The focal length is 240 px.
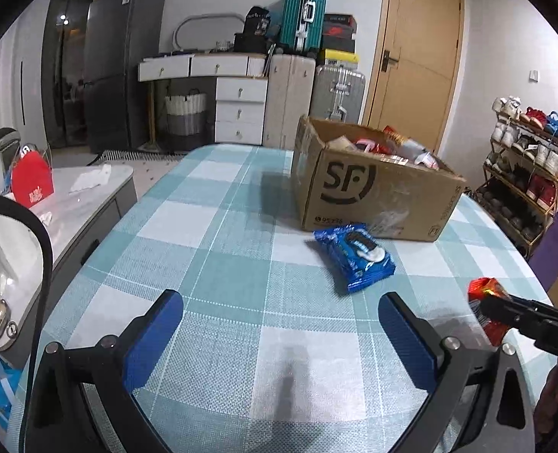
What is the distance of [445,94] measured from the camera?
202.6 cm

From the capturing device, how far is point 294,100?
173.1 cm

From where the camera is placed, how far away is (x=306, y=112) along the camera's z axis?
70.20 inches

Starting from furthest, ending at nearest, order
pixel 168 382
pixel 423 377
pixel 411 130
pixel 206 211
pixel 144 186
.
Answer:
pixel 411 130
pixel 144 186
pixel 206 211
pixel 168 382
pixel 423 377

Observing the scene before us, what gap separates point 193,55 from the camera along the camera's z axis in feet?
4.939

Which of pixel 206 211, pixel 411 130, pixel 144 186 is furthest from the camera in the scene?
pixel 411 130

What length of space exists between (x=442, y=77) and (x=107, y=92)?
3741mm

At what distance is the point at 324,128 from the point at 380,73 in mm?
2526

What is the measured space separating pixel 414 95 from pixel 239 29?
6.935ft

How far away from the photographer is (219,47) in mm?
1823

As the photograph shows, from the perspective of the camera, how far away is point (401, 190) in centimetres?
27.1

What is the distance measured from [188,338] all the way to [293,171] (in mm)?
320

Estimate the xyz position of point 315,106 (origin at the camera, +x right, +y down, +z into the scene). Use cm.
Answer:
(30.3, -100.8, 177.2)

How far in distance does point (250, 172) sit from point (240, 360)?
362 millimetres

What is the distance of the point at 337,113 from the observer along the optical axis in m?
1.775

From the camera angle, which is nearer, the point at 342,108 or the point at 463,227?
the point at 463,227

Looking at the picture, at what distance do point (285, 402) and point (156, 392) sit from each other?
0.331 feet

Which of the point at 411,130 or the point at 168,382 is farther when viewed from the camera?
the point at 411,130

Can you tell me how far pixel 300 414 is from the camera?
133mm

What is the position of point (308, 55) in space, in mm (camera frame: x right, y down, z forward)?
(248, -1454, 1606)

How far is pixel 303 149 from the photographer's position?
0.346m

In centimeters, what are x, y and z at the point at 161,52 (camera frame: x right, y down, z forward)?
(-132.2, -194.4, 183.1)

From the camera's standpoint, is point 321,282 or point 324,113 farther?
point 324,113
